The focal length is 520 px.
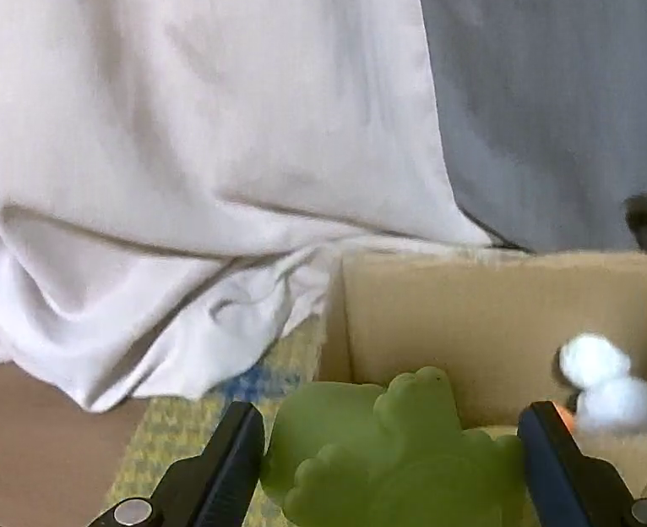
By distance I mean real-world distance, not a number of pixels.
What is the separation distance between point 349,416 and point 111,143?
285 mm

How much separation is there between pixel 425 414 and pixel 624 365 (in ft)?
0.826

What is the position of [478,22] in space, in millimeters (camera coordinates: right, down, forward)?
(110, -181, 350)

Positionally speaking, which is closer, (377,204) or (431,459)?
(431,459)

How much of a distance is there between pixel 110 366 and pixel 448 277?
0.895 ft

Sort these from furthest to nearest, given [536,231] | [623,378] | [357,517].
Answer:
[536,231] → [623,378] → [357,517]

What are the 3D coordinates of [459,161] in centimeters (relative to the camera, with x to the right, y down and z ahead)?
(11.6, -8.9, 43.8)

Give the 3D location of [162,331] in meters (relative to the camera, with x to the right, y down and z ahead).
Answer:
(-0.135, 0.055, 0.420)

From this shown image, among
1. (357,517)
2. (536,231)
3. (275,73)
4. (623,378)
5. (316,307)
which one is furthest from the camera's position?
(316,307)

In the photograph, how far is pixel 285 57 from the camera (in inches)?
13.11

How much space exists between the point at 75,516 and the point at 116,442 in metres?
0.075

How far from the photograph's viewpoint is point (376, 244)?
463mm

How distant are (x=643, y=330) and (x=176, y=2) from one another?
389 millimetres

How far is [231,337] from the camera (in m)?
0.428

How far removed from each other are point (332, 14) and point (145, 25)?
13.7cm

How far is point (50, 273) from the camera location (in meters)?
0.368

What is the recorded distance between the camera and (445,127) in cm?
42.8

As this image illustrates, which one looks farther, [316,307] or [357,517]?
[316,307]

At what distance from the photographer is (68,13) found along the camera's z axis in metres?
0.276

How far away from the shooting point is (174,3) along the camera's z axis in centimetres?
33.3

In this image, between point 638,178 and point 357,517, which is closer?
point 357,517

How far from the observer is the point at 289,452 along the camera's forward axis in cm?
10.5

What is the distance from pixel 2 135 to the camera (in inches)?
11.37
